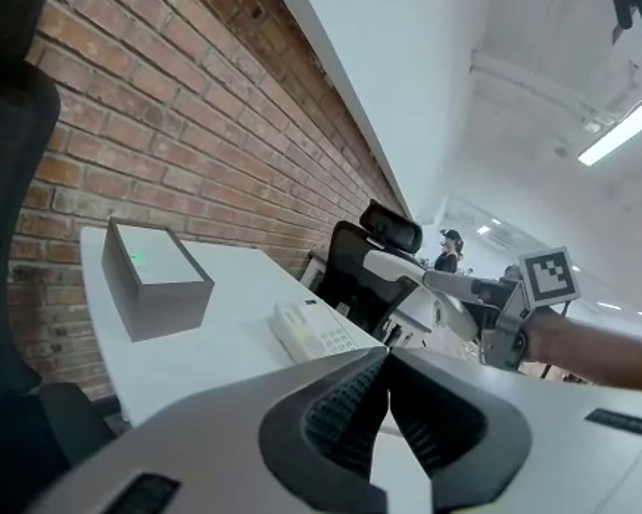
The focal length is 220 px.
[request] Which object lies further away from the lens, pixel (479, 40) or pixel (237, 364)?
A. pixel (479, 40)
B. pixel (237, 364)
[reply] A. pixel (479, 40)
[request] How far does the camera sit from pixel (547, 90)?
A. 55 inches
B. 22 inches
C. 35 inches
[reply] C. 35 inches
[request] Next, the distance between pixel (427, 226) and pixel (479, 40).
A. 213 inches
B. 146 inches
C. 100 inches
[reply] C. 100 inches
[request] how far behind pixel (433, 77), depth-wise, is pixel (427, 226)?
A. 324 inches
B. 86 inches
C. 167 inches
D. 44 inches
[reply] B. 86 inches
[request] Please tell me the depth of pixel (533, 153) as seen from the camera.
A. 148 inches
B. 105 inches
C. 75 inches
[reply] C. 75 inches
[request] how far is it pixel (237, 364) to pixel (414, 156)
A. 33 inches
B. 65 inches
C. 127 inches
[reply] B. 65 inches
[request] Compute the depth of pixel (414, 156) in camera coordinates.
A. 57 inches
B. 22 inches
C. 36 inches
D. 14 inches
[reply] A. 57 inches
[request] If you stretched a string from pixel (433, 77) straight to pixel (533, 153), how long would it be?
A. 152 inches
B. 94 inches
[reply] B. 94 inches
